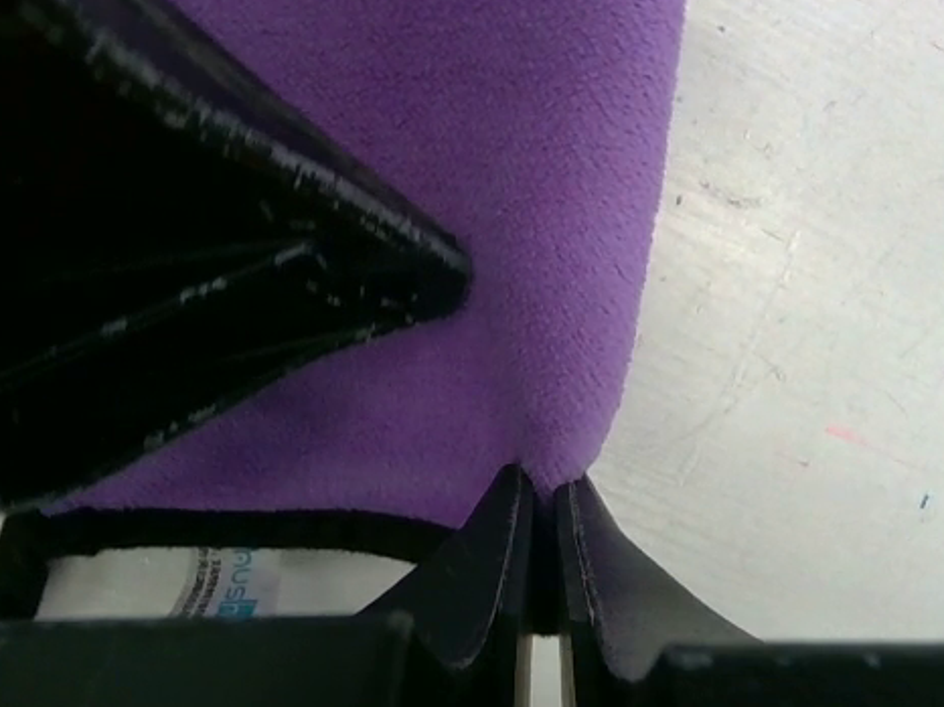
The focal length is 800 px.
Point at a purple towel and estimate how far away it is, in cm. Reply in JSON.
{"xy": [481, 43], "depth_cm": 13.1}
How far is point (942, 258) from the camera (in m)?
0.21
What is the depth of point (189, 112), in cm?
8.6
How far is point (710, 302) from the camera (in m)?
0.20
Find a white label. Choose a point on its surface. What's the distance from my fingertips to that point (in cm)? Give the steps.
Where the fingertips would meet: pixel (545, 487), depth ≈ 14.9 cm
White label: pixel (233, 582), depth ≈ 19.1 cm
Ahead = object depth - fingertip depth = 19.1 - 14.9 = 4.2 cm
Right of the fingertips ≈ -7.6 cm
Down from the fingertips ≈ 2.8 cm
Distance = sqrt(ahead^2 + right^2 + down^2) = sqrt(4.2^2 + (-7.6)^2 + 2.8^2) = 9.1 cm
